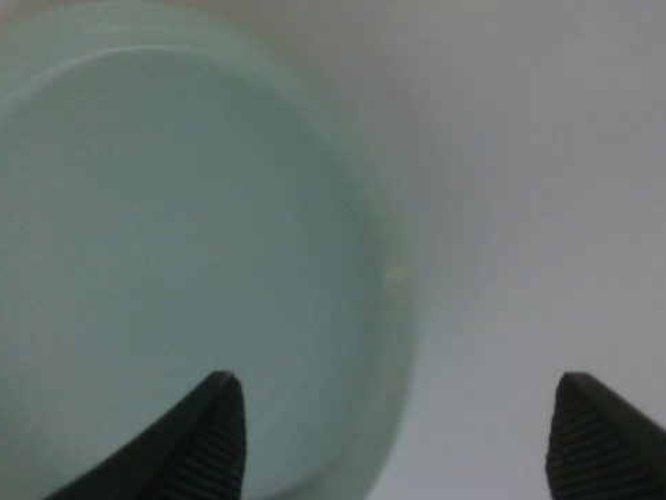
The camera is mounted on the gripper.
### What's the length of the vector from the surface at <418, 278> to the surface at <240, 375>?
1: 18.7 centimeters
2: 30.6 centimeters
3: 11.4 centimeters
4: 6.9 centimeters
4

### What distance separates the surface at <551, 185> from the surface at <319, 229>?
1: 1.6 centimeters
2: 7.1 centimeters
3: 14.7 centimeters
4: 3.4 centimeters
2

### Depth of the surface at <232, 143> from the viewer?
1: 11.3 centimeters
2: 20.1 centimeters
2

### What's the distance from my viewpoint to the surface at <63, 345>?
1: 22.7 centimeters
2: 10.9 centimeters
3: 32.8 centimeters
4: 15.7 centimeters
1

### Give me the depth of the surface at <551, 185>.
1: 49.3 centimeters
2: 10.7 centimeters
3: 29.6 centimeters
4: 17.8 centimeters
4

